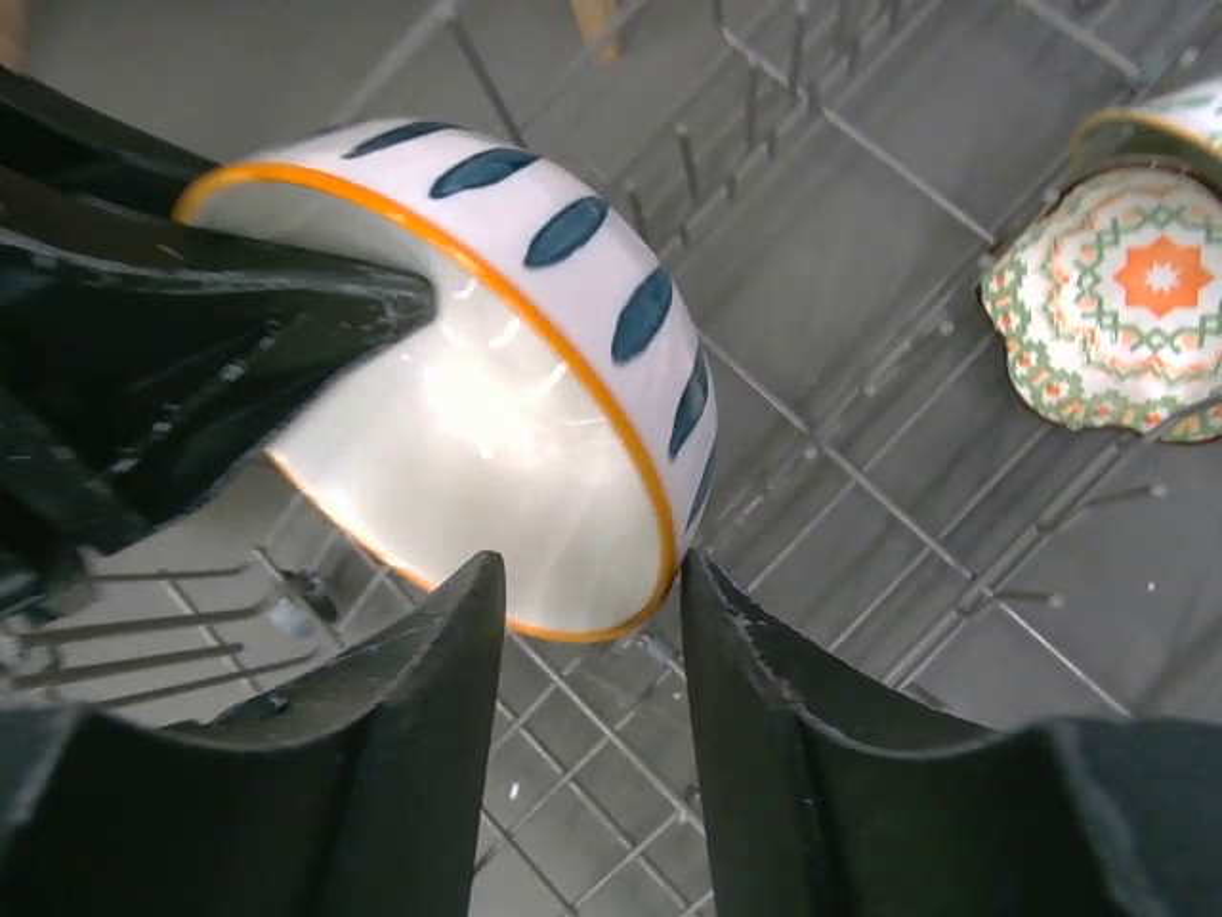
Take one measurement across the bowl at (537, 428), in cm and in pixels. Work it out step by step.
True size ~ 11.1 cm
Edge pixels: (377, 121), (578, 641)
Size in the image = sqrt((578 - 377)**2 + (641 - 121)**2) = 557 px
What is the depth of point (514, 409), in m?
0.176
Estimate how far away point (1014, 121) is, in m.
0.343
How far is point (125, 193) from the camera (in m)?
0.135
